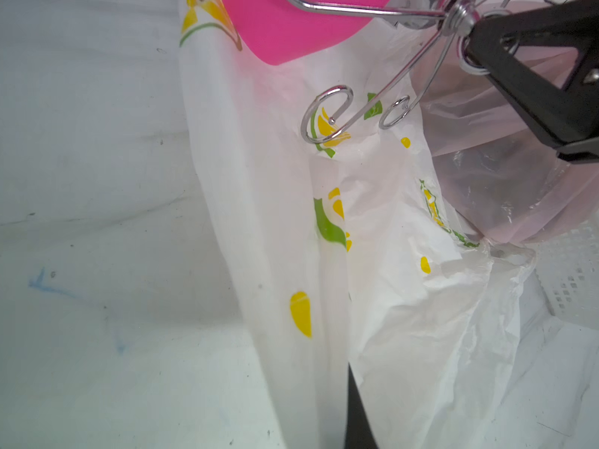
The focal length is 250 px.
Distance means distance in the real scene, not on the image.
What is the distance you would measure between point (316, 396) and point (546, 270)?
462mm

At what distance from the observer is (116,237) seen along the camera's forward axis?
168 mm

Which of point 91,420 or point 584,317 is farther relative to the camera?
point 584,317

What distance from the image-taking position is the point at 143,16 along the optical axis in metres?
0.21

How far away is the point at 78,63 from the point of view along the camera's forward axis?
0.18 m

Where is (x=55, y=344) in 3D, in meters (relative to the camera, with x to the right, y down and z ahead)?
(-0.126, 0.059, 0.146)

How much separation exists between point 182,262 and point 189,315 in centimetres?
3.3

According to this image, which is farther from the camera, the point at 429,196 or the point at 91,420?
the point at 429,196

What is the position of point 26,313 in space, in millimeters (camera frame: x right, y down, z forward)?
(-139, 43, 145)

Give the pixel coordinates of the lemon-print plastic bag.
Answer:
(402, 311)

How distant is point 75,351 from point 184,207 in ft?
0.31

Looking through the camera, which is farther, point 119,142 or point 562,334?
point 562,334

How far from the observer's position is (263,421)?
0.571 ft

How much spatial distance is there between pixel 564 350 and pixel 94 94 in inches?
25.72

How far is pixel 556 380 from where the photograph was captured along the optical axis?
33.3 centimetres

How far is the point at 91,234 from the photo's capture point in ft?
0.54

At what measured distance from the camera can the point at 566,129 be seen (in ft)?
0.39

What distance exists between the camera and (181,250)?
0.593 feet
